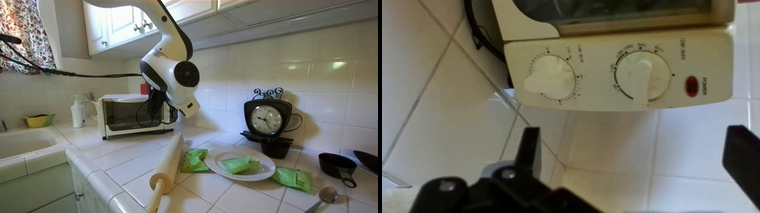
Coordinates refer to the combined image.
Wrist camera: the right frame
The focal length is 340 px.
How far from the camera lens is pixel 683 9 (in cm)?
23.2

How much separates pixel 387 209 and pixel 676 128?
0.35 metres

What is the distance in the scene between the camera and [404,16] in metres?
0.22

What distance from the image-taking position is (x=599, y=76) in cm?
26.4

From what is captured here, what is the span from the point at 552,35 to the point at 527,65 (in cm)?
3.7

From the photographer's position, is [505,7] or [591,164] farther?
[591,164]

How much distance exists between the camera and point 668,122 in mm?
446

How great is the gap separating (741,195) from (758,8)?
291 millimetres

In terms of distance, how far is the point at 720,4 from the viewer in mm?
218

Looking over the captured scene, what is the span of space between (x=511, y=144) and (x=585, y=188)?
0.451ft

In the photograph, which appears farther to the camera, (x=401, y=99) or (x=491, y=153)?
(x=491, y=153)

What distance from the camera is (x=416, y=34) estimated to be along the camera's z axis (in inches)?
9.12

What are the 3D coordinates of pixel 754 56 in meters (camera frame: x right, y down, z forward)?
(0.247, -0.068, 0.461)

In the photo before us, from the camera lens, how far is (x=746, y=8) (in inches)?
20.16

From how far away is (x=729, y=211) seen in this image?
0.37 m

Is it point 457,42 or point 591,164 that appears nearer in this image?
point 457,42

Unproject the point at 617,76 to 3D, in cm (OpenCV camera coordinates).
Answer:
(3.5, -2.2, 25.7)

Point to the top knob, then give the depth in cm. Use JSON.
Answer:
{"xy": [643, 76], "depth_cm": 23.9}
